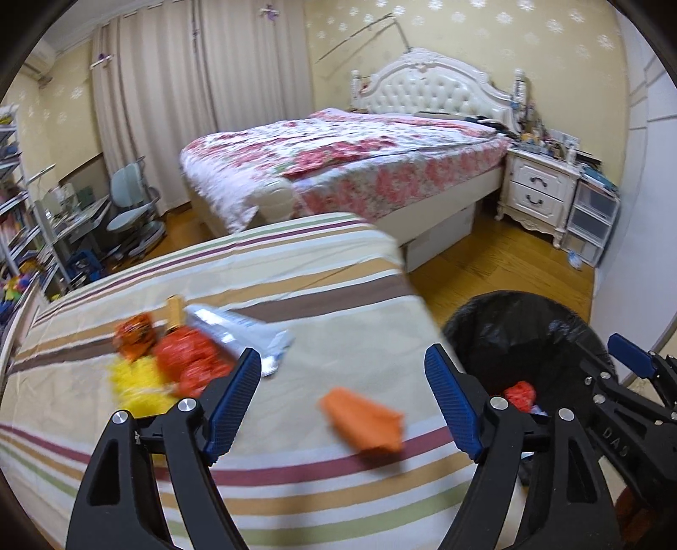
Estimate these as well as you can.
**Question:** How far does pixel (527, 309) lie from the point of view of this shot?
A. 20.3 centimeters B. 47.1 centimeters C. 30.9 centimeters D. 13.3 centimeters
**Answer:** C

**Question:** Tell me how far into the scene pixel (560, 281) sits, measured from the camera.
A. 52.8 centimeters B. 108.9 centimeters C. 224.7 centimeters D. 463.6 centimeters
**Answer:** B

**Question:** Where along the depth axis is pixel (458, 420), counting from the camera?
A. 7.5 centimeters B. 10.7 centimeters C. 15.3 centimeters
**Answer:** A

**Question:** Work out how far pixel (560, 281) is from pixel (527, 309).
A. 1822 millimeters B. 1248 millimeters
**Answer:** B

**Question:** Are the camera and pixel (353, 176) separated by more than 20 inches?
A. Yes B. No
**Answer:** A

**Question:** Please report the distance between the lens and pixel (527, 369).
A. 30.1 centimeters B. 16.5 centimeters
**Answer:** A

